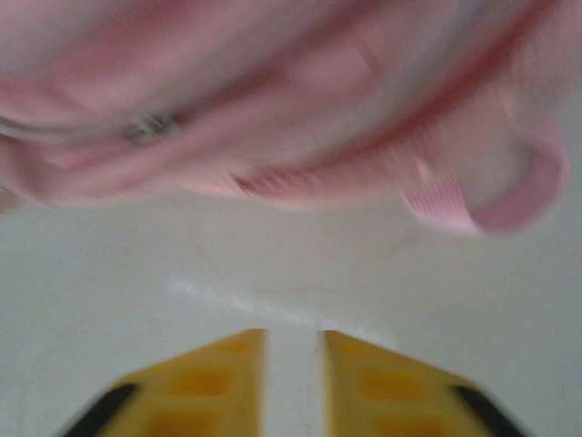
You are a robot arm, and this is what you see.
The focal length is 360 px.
How far away from the viewer does the blurred backpack at column 274, row 109 sit? Tell me briefly. -> 15.5 centimetres or so.
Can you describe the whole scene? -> A blurry pink fabric item, which looks like a bag or backpack, fills the top of the view, with a pink strap looping out on the right. It rests on a pale, slightly shiny surface. The two yellow fingers of the gripper reach in from the bottom.
Between the spot at column 261, row 259 and the spot at column 530, row 123, which is nearer the lens? Answer in a sentence. -> The nearer one is the spot at column 530, row 123.
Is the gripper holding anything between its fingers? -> No, the gap between the yellow fingers is empty.
Pick the nearer of the spot at column 373, row 391 and the spot at column 480, row 179. Answer in a sentence. -> The closer one is the spot at column 373, row 391.
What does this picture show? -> It shows a blurry close view of a pink fabric item, probably a bag, on a pale surface in front of a gripper with yellow fingers.
Looking at this photo, what's the depth of the loose pink strap at column 509, row 195? Answer in a sentence. -> The camera is 14.6 centimetres from the loose pink strap at column 509, row 195.
